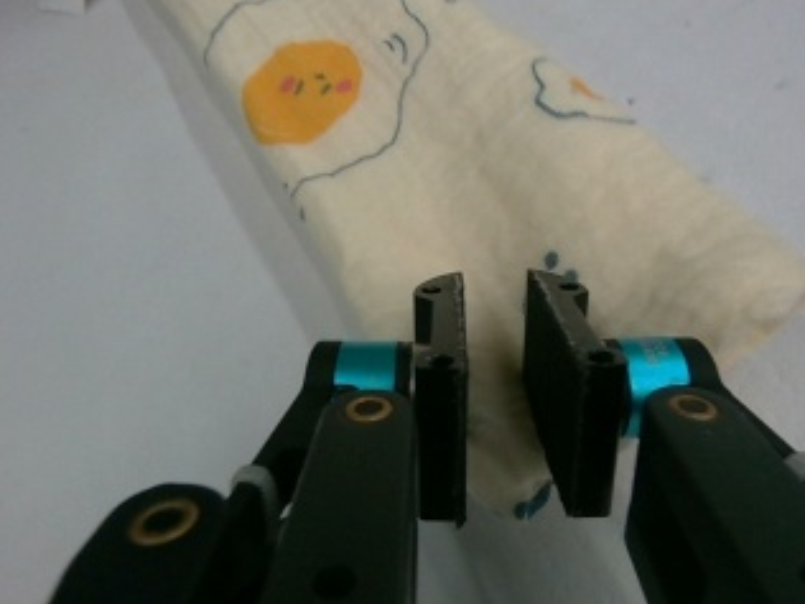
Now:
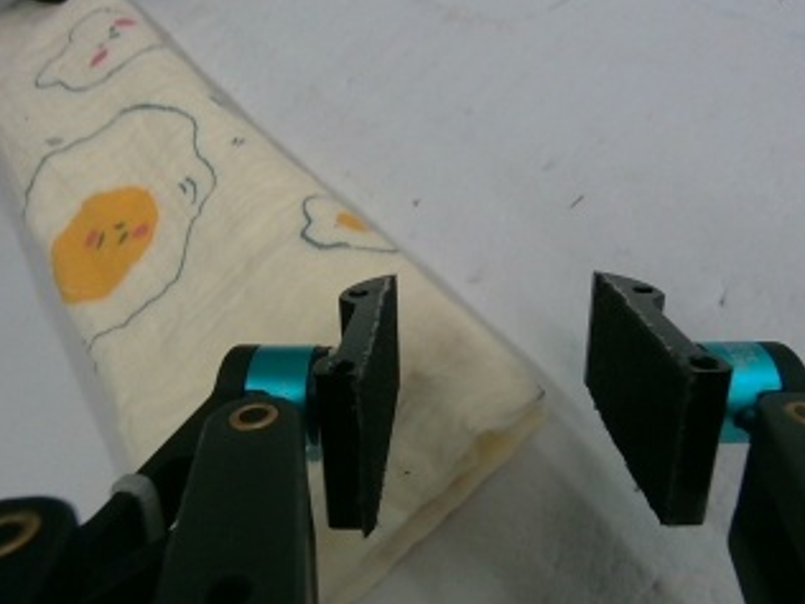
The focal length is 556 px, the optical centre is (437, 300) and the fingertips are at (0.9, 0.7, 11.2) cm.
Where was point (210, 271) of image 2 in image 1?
[433, 139]
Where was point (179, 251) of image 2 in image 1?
[393, 112]
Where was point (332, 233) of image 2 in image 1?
[568, 100]
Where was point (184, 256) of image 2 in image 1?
[400, 118]
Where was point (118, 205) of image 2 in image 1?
[315, 56]
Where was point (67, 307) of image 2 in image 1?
[263, 147]
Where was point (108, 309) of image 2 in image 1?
[313, 156]
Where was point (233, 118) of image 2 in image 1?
out of view
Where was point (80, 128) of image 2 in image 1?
out of view
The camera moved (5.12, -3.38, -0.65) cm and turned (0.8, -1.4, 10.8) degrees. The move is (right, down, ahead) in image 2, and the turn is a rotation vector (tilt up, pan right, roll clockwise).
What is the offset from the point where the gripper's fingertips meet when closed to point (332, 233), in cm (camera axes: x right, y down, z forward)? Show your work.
Match in image 1: (568, 100)
Lens distortion: small
Without the rotation = (568, 100) rotated by (-0.8, 1.4, -10.8) degrees = (542, 85)
Disparity in x = 542 - 332 = 210 px
Pixels from centre = 542 - 437 = 105 px
Depth = (focal length * move right - pixels from centre * move ahead) / disparity = (556 * 5.12 - 105 * (-0.65)) / 210 = (2846.72 - (-68.25)) / 210 = 2914.97 / 210 = 13.9 cm
Right of the camera = (x - centre x) * depth / focal length = (332 - 437) * 13.9 / 556 = -2.6 cm
Down from the camera = (y - centre y) * depth / focal length = (233 - 300) * 13.9 / 556 = -1.7 cm
Offset = (right, down, depth) - fingertips = (-2.6, -1.7, 13.9) - (0.9, 0.7, 11.2) = (-3.5, -2.4, 2.7) cm
Between the fingers? no
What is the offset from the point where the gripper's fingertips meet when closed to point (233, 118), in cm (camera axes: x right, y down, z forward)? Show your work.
Match in image 1: out of view, so can't triangulate
Estimated depth ≈ 18.2 cm
Right of the camera = (x - centre x) * depth / focal length = (233 - 437) * 18.2 / 556 = -6.7 cm
Down from the camera = (y - centre y) * depth / focal length = (118 - 300) * 18.2 / 556 = -6.0 cm
Offset = (right, down, depth) - fingertips = (-6.7, -6.0, 18.2) - (0.9, 0.7, 11.2) = (-7.6, -6.7, 7.0) cm
Between the fingers? no
